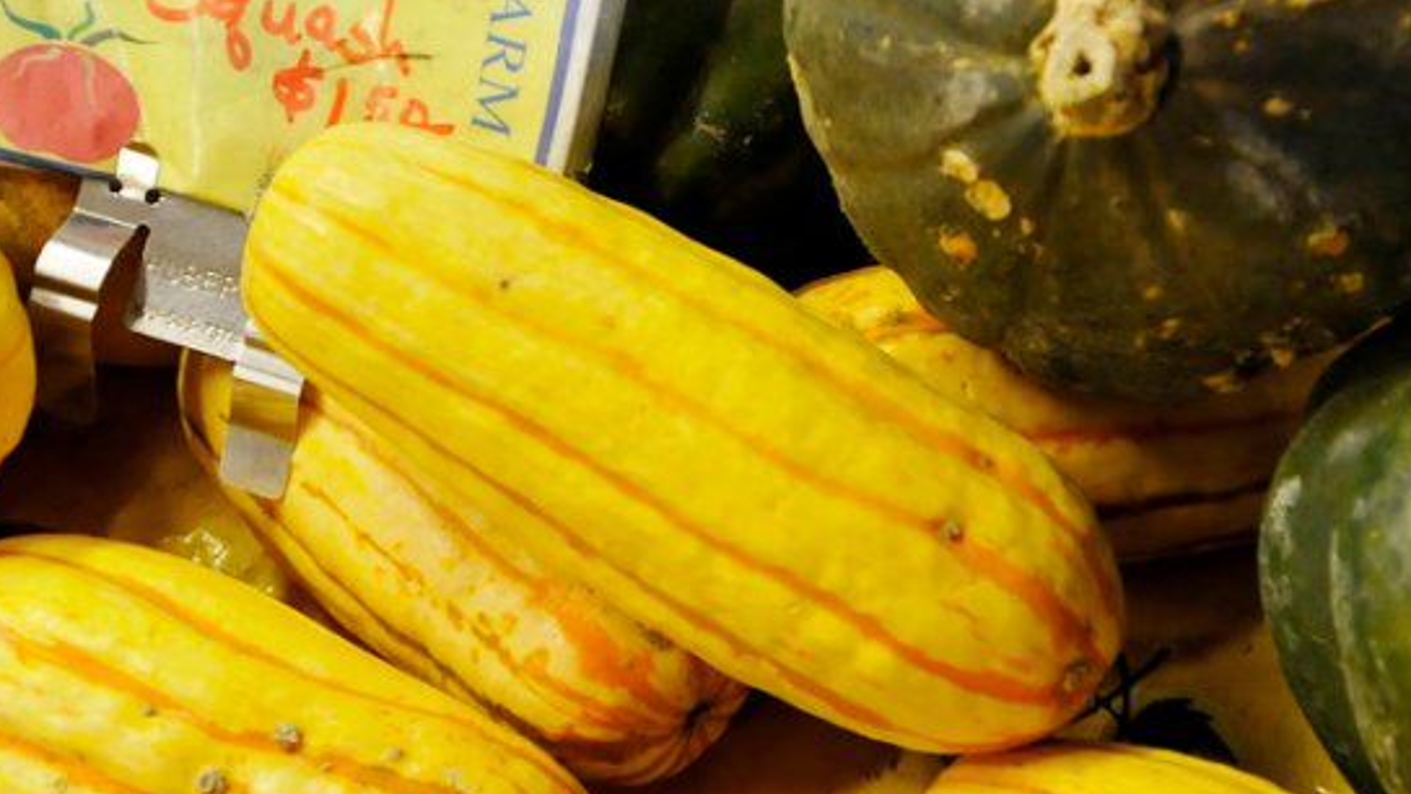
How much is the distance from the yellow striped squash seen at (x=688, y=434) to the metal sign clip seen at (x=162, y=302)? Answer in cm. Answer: 15.4 cm
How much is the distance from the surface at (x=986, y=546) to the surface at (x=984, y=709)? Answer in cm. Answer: 3.0 cm
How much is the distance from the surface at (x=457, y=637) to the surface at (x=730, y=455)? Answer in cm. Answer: 8.8 cm
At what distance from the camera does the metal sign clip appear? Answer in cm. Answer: 71.5 cm
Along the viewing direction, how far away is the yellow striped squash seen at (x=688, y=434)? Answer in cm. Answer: 61.6 cm
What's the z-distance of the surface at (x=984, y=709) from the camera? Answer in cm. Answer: 62.0 cm
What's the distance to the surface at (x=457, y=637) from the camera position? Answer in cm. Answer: 67.2 cm
